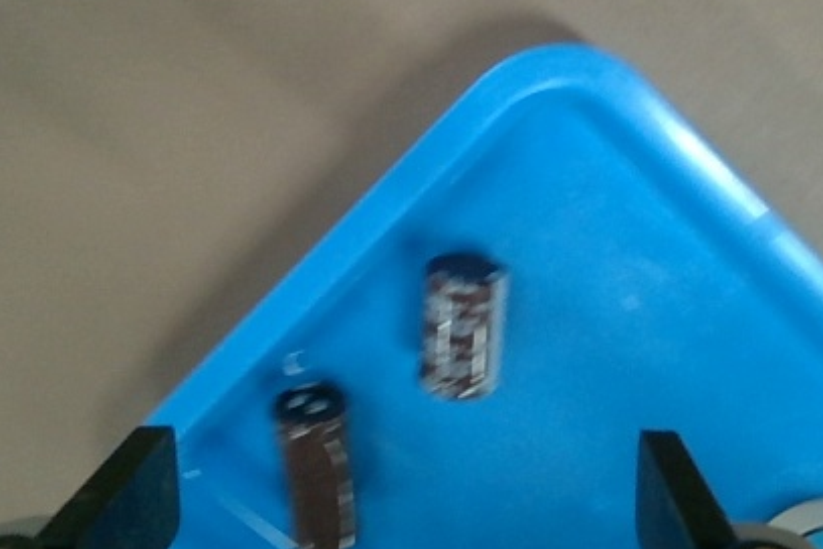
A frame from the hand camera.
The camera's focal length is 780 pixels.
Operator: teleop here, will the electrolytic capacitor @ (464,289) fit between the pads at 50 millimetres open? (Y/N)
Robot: Y
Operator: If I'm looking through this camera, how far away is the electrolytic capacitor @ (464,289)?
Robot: The image puts the electrolytic capacitor @ (464,289) at a depth of 268 millimetres.
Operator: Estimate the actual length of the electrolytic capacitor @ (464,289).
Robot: End to end, the electrolytic capacitor @ (464,289) spans about 51 millimetres.
